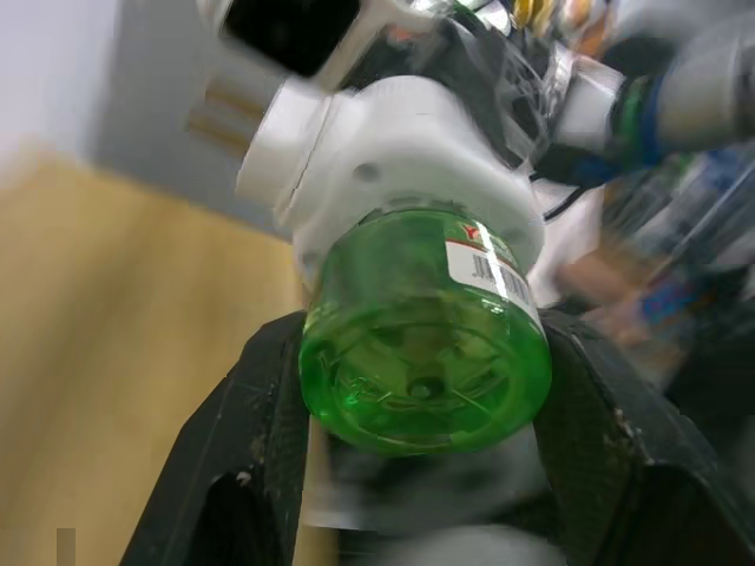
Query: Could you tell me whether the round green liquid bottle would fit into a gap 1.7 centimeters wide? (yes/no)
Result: no
